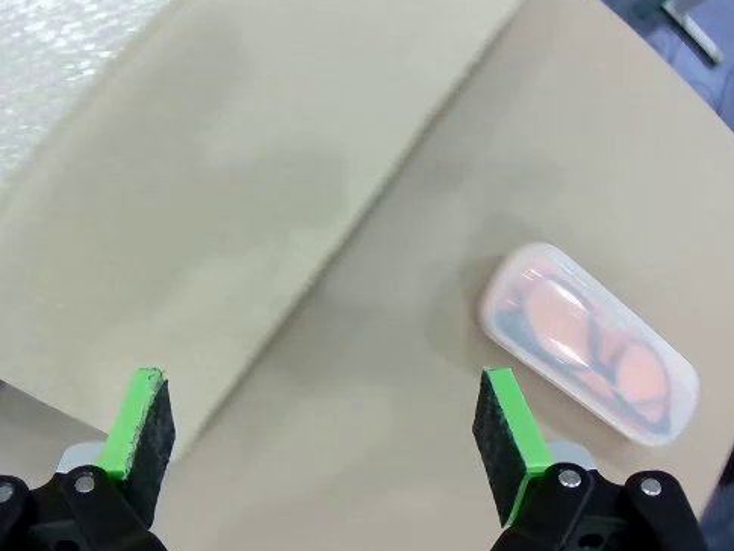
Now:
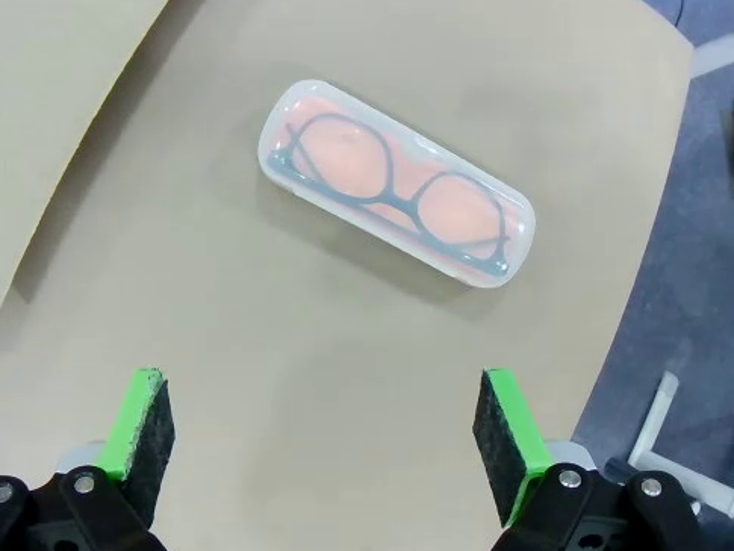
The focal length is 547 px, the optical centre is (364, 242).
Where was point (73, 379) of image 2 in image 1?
[251, 519]
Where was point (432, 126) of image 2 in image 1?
[618, 292]
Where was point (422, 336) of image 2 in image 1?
hidden
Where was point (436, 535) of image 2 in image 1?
out of view
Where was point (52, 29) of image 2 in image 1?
[311, 145]
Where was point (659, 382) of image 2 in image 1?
hidden
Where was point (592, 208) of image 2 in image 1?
[719, 369]
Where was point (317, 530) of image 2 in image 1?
out of view
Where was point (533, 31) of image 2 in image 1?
[695, 204]
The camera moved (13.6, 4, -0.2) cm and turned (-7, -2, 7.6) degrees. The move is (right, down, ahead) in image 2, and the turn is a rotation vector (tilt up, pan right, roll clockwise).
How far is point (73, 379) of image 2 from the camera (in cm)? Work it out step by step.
Same point in image 1: (251, 519)
Lens distortion: too large to triangulate
Estimated depth ≈ 27.9 cm
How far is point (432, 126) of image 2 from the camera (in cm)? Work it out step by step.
Same point in image 1: (618, 292)
Lens distortion: too large to triangulate
Estimated depth ≈ 32.5 cm
